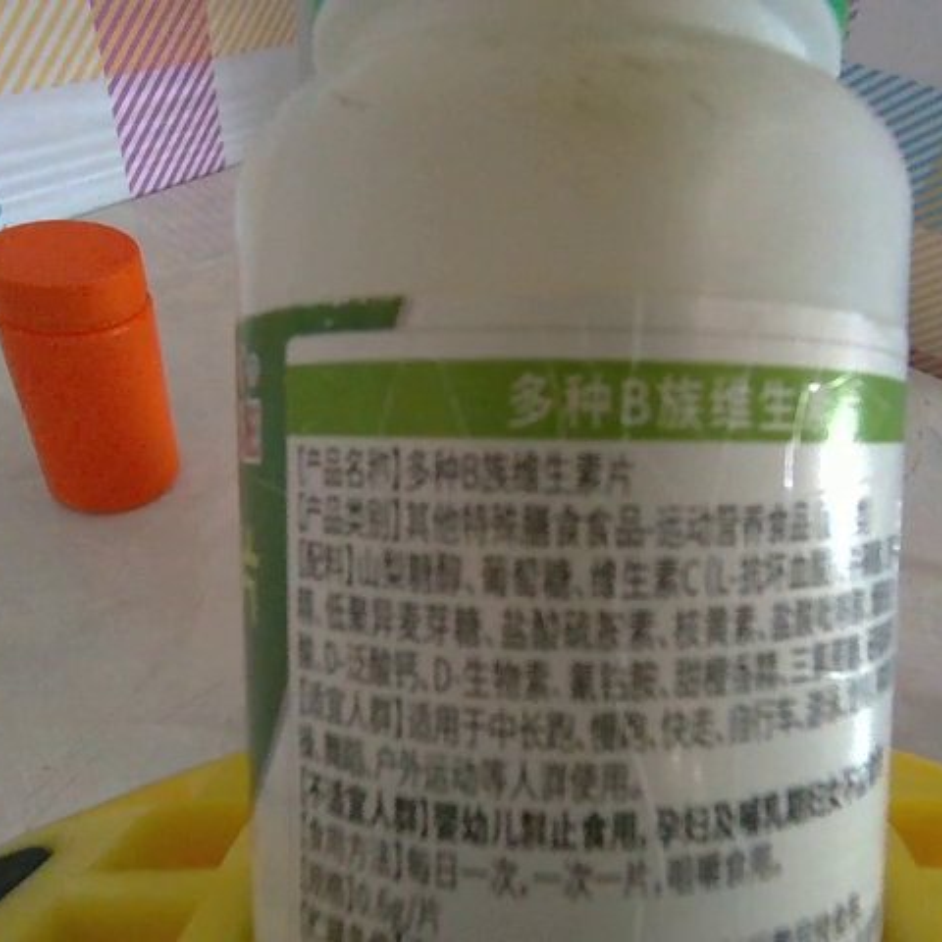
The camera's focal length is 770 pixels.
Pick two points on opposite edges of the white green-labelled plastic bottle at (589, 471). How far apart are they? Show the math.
Actual size ≈ 4.8 cm
Edges: (242, 471), (901, 471)
Size in the image = 901 − 242 = 659 px
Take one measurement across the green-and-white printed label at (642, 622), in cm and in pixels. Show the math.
Actual size ≈ 4.7 cm
Edges: (248, 622), (895, 622)
Size in the image = 895 − 248 = 647 px
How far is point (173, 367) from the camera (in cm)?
40.7
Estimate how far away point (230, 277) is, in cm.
48.2
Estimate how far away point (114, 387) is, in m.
0.293
